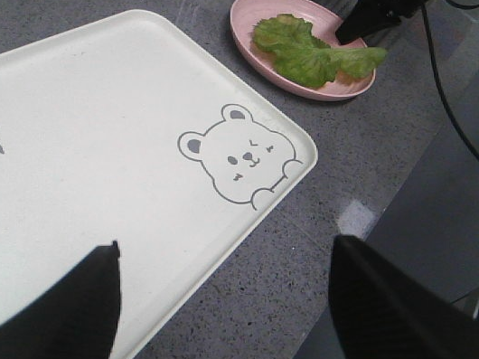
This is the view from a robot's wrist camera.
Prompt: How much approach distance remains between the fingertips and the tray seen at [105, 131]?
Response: 27.7 centimeters

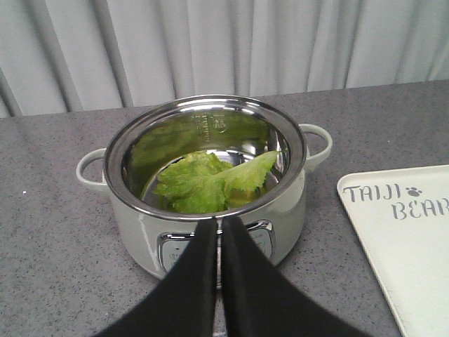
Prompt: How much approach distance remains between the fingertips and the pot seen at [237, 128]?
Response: 37.6 centimeters

